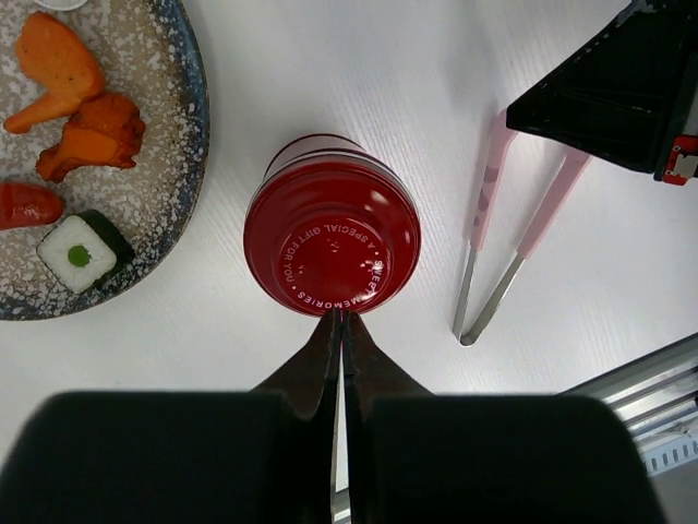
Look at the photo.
Q1. Depth check: which is nearer the camera, point x=60, y=356 or point x=2, y=242?
A1. Point x=2, y=242.

Q2. nearer the camera? point x=110, y=78 or point x=635, y=367
A2. Point x=110, y=78.

Q3. What depth does the camera see point x=196, y=98 at (mm)? No need to be exact. Don't use digits.
A3. Two hundred fifty-four millimetres.

Q4. Let me know the depth of point x=230, y=117. In mm, please. No need to be exact. Don't use digits.
A4. Two hundred seventy-six millimetres.

Q5. Find the depth of point x=460, y=201. In mm, please. No need to be exact. Don't use digits.
A5. Three hundred thirteen millimetres.

Q6. Give me the direct distance from point x=2, y=242 to point x=60, y=356. In mm, please. No need to be exact. Don't use digits.
A6. Ninety-five millimetres.

Q7. How far is point x=460, y=201 away from point x=635, y=367 (mm)? No need to be exact. Don't use digits.
A7. Two hundred forty-four millimetres.

Q8. Distance between point x=230, y=117 and point x=110, y=78 please
In mm, please. No need to be exact. Don't use digits.
A8. Seventy-two millimetres.

